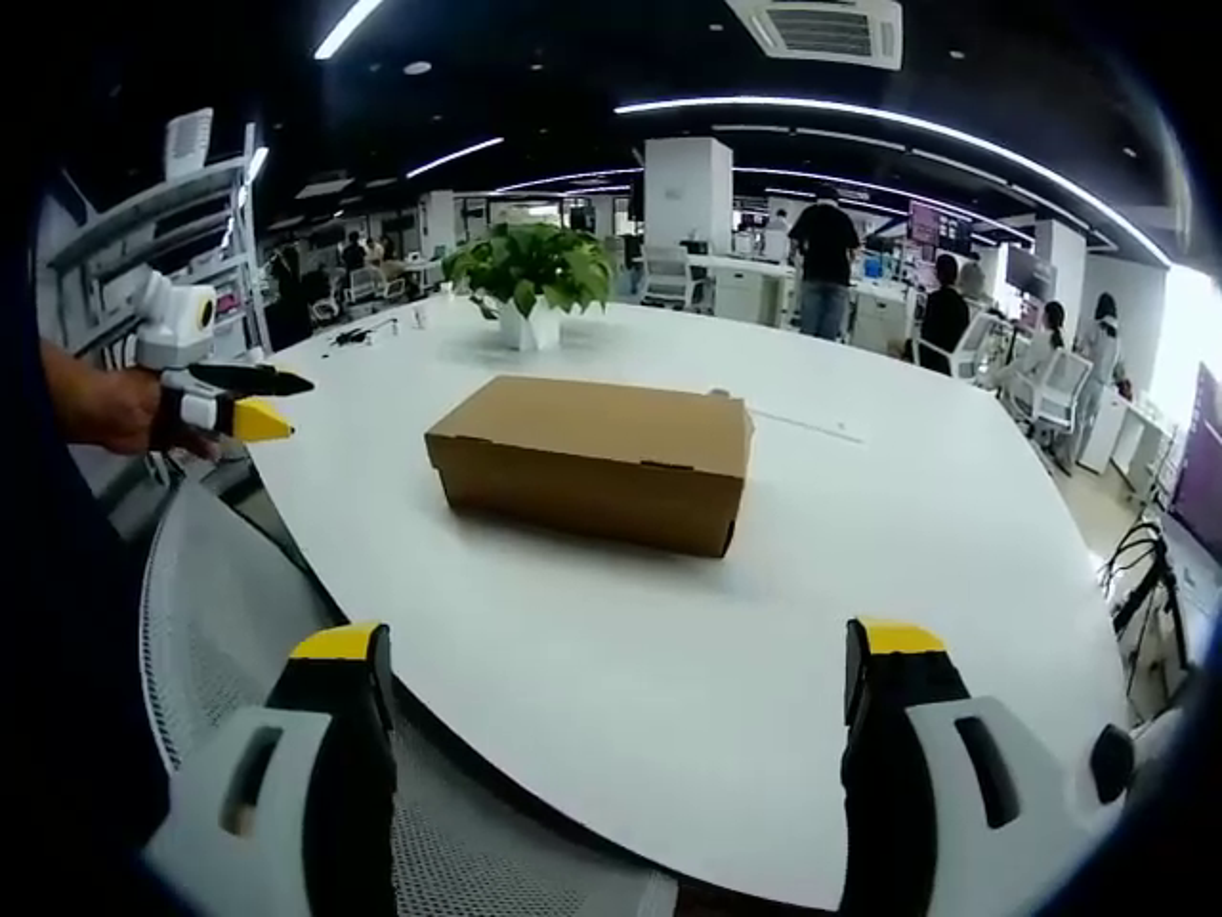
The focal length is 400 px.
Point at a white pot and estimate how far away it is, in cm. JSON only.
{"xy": [537, 333], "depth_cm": 87.0}
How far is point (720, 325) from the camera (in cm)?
109.2
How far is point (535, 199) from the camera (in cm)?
565.0
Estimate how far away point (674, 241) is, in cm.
520.7
